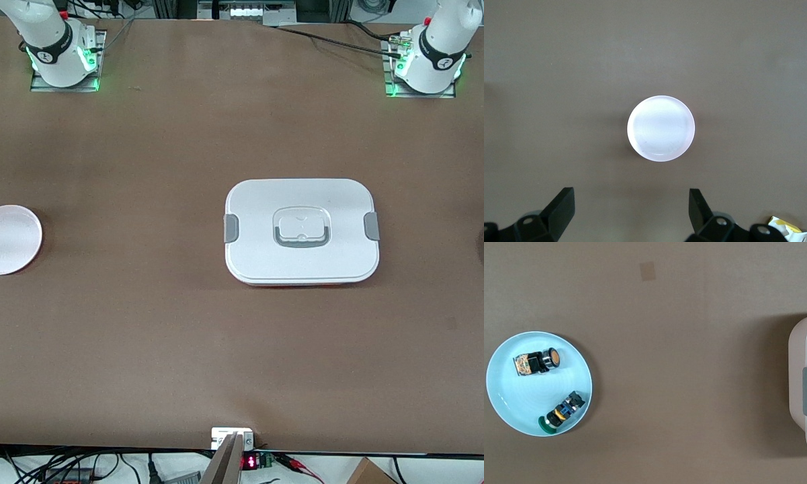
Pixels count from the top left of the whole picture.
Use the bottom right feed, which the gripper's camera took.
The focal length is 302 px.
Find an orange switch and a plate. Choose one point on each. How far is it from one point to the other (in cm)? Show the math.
Orange switch: pixel (536, 361), depth ≈ 49.8 cm
Plate: pixel (508, 392), depth ≈ 54.2 cm
Gap across the image ≈ 8.8 cm
Depth gap = 54.2 - 49.8 = 4.4 cm
Total distance = sqrt(gap across the image^2 + depth gap^2) = sqrt(8.8^2 + 4.4^2) = 9.8 cm
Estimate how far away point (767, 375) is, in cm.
52.5
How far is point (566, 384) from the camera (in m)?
0.535
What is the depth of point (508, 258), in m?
0.504
